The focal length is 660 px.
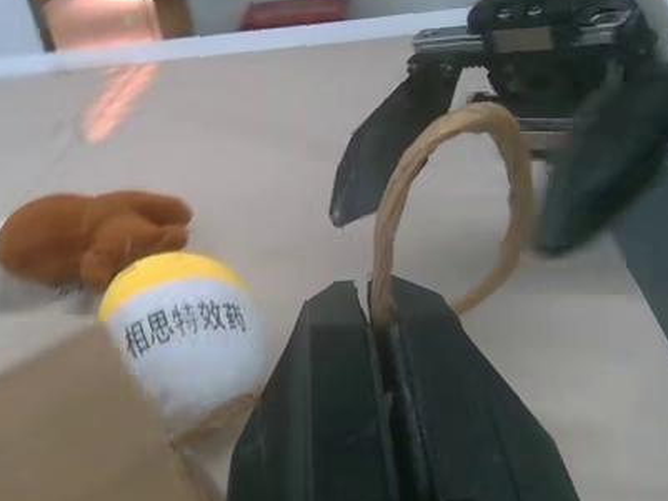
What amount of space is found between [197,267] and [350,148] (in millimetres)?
105

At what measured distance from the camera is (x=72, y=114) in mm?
627

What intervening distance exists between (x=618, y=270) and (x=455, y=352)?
29.0 centimetres

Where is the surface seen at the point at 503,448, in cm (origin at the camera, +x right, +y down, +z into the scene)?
(1.6, 1.9, 6.4)

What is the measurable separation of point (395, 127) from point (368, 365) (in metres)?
0.155

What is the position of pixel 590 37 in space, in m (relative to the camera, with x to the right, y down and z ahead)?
(0.080, -0.067, 0.211)

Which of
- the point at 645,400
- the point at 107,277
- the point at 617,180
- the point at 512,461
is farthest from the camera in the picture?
the point at 107,277

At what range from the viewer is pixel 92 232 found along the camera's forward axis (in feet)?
1.177

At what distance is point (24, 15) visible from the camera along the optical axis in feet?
3.995

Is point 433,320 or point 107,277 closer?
point 433,320

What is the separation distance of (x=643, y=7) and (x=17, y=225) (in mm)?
314

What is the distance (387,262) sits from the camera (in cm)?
9.0

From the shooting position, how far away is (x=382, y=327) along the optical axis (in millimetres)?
82

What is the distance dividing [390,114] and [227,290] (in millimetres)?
109

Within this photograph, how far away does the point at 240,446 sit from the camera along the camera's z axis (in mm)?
66

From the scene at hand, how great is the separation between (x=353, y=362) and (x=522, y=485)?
0.070 feet

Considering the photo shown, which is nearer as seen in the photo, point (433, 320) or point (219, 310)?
point (433, 320)

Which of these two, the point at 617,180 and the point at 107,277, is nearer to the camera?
the point at 617,180

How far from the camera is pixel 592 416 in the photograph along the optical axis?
0.260 meters

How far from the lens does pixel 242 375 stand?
0.265 m

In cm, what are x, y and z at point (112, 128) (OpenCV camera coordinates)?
(-19.7, -10.9, 58.2)

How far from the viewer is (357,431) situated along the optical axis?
6.4cm

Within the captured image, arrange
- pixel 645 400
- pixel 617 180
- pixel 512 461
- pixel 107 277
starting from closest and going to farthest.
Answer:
1. pixel 512 461
2. pixel 617 180
3. pixel 645 400
4. pixel 107 277
